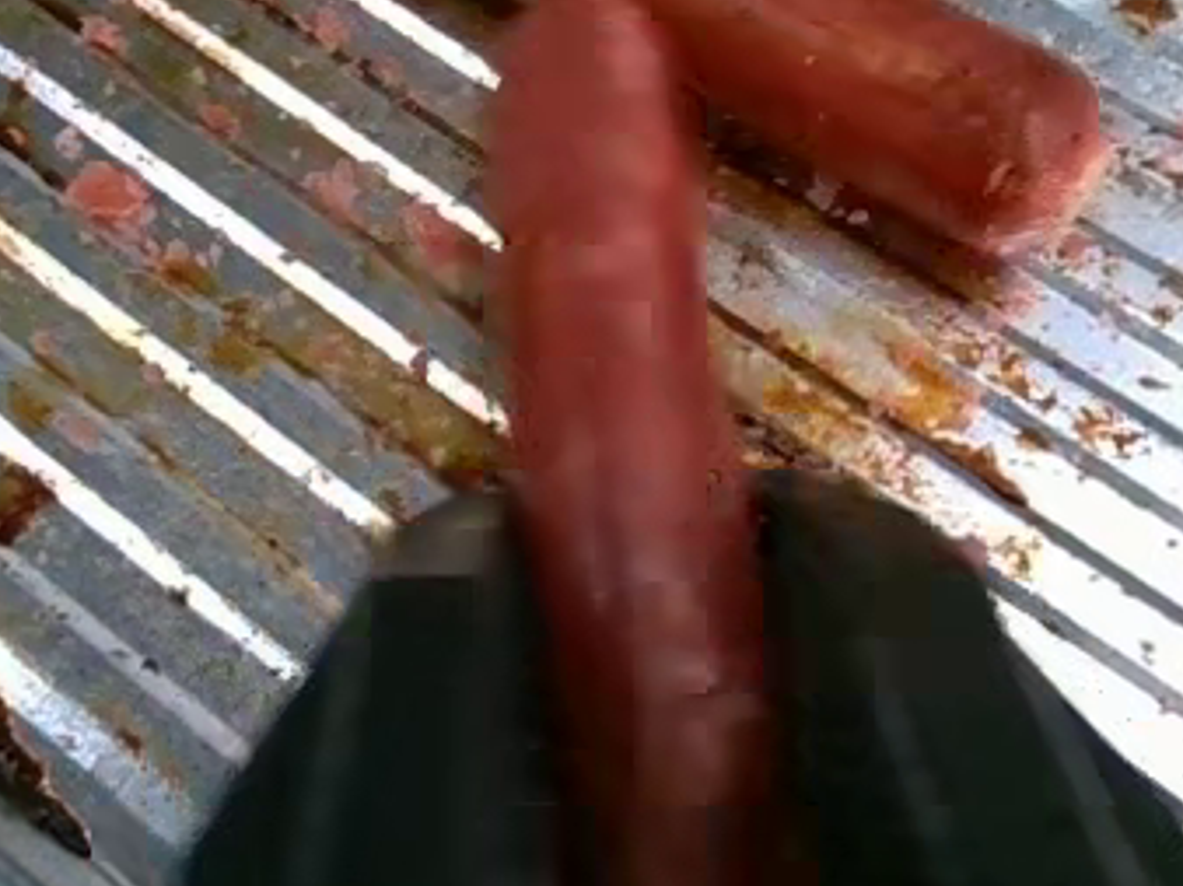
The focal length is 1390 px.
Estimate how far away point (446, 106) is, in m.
0.129
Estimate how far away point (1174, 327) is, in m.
0.122
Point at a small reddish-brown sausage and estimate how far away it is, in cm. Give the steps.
Location: (617, 450)
Endpoints: (552, 632), (762, 615)
Span in the image = sqrt((762 - 552)^2 + (632 - 615)^2) = 211 px
Actual span: about 1.3 cm
Distance = focal length * actual span / span in the image = 1390 * 1.3 / 211 = 8.6 cm
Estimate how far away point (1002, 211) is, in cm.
11.6
